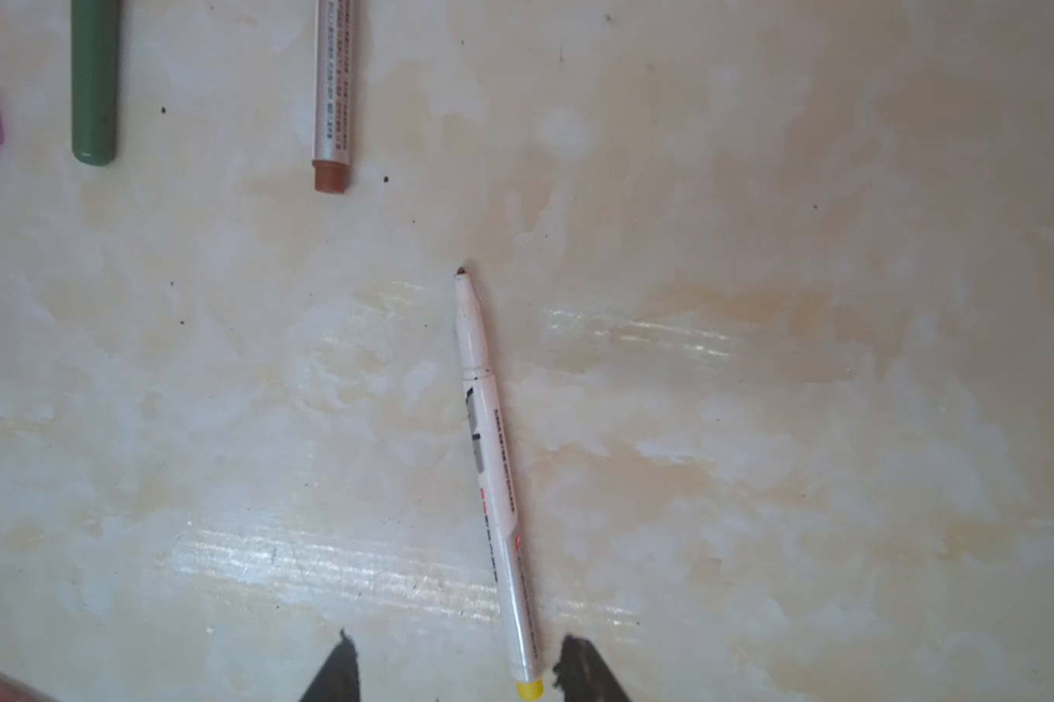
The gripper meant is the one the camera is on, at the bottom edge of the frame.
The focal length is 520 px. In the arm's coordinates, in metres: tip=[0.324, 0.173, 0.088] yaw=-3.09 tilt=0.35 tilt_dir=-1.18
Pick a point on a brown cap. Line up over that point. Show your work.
Brown cap: at (331, 175)
Going straight down, the gripper lands at: (480, 510)
Error right in the image ≈ -0.044 m
Error up in the image ≈ 0.095 m
Image right, in the arm's axes = (cos(yaw), sin(yaw)) = (cos(-3.09), sin(-3.09)) = (-0.999, -0.052)
Image up, in the arm's axes = (-sin(yaw), cos(yaw)) = (0.052, -0.999)
Move = error right × image right + error up × image up = -0.044 × (-0.999, -0.052) + 0.095 × (0.052, -0.999) = (0.049, -0.093) m
Goal = tip + move = (0.324, 0.173) + (0.049, -0.093) = (0.373, 0.080) m
Distance to move = √(0.049² + (-0.093)²) = 0.105 m
Lined up before the move (within 0.02 m)? 0.105 ≥ 0.02, so no
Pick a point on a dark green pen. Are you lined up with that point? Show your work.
Dark green pen: at (94, 34)
Going straight down, the gripper lands at: (480, 510)
Error right in the image ≈ -0.113 m
Error up in the image ≈ 0.133 m
Image right, in the arm's axes = (cos(yaw), sin(yaw)) = (cos(-3.09), sin(-3.09)) = (-0.999, -0.052)
Image up, in the arm's axes = (-sin(yaw), cos(yaw)) = (0.052, -0.999)
Move = error right × image right + error up × image up = -0.113 × (-0.999, -0.052) + 0.133 × (0.052, -0.999) = (0.120, -0.127) m
Goal = tip + move = (0.324, 0.173) + (0.120, -0.127) = (0.444, 0.046) m
Distance to move = √(0.120² + (-0.127)²) = 0.175 m
Lined up (within 0.02 m)? 0.175 ≥ 0.02, so no
